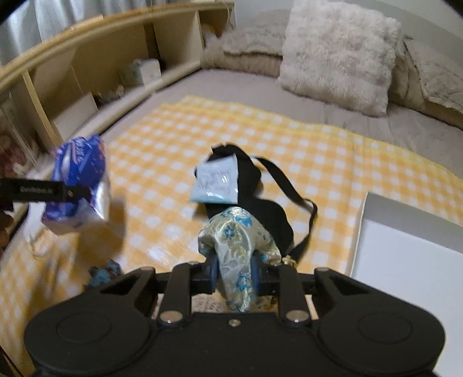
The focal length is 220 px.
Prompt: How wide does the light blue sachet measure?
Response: 65 millimetres.

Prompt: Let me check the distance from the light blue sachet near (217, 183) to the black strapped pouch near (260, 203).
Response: 72 millimetres.

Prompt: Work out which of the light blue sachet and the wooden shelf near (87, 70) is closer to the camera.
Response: The light blue sachet.

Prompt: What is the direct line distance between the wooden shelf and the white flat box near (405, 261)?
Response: 1009 millimetres.

